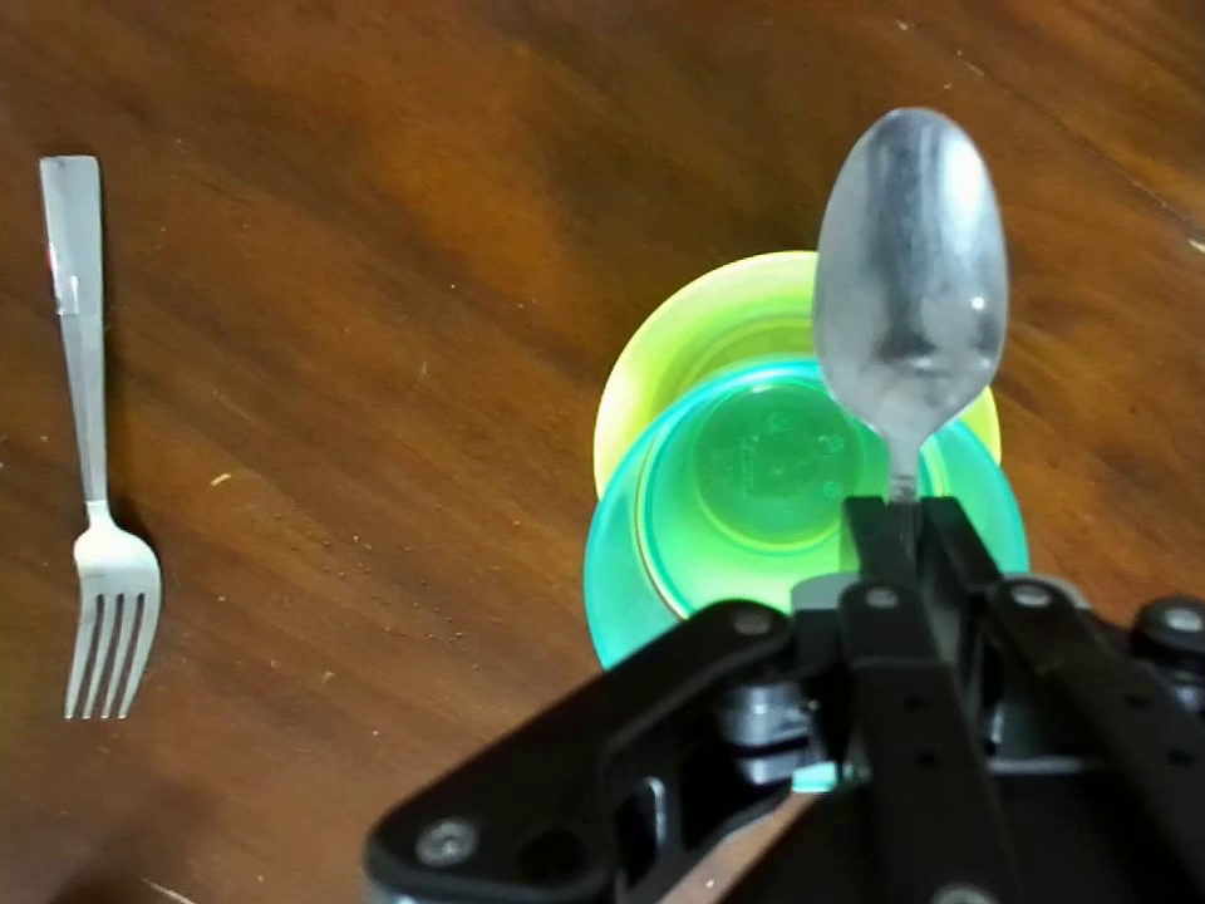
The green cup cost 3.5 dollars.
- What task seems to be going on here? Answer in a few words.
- Moving a spoon with a gripper
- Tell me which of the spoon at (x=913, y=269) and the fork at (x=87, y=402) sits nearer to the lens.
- The spoon.
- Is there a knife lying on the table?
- No, there is no knife in view.
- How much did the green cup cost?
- 3.5 dollars
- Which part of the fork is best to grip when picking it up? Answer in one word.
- Handle
